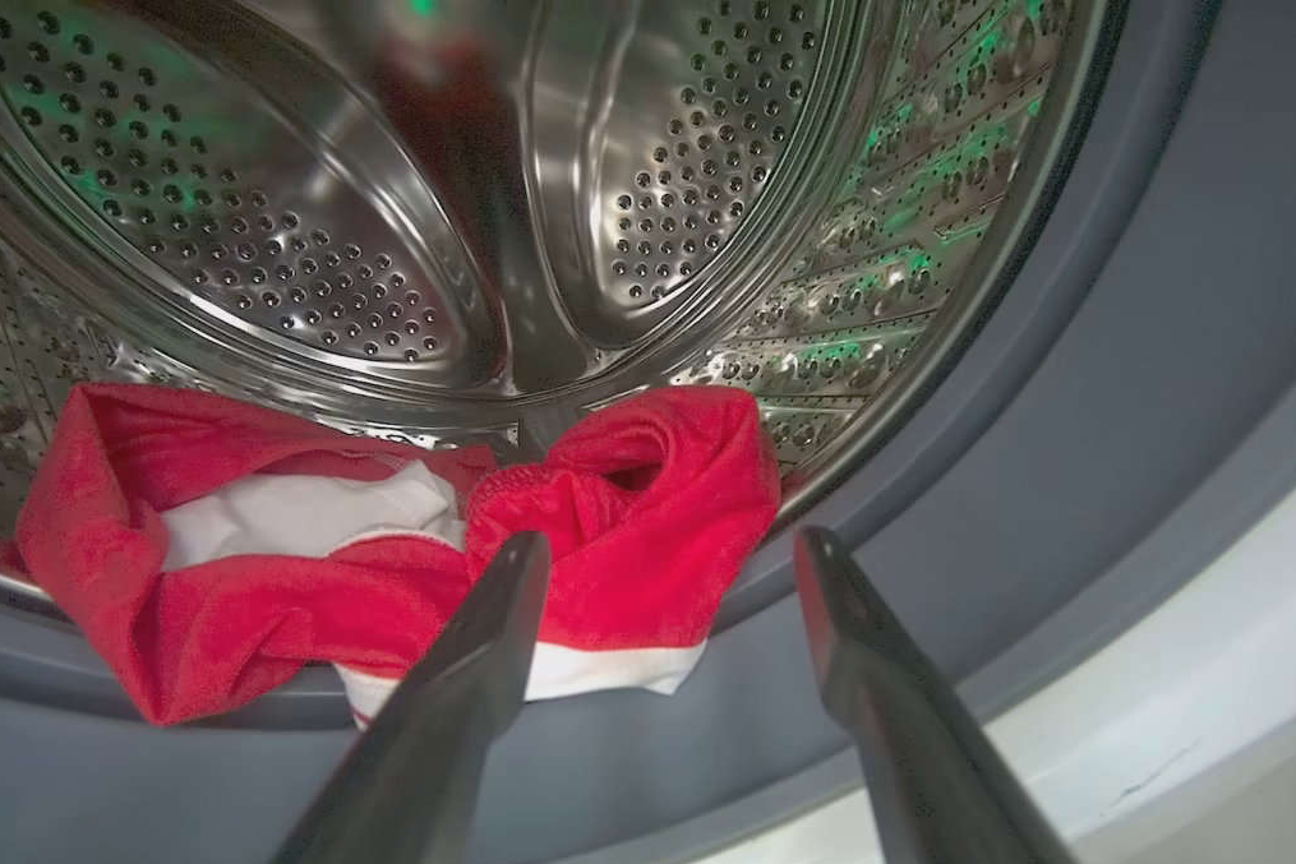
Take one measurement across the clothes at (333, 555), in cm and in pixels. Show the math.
Actual size ≈ 20.6 cm
Endpoints: (23, 555), (748, 557)
Apparent size = √((748 - 23)² + (557 - 555)²) = 725 px
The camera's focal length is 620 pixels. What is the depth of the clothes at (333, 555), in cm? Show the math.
Depth = focal length · actual size / apparent size = 620 · 20.6 / 725 = 17.6 cm
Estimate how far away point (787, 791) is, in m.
0.163
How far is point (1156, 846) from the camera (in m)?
0.177
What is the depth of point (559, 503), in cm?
19.8
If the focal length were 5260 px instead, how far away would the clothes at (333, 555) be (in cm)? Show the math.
Depth = focal length · actual size / apparent size = 5260 · 20.6 / 725 = 149.5 cm
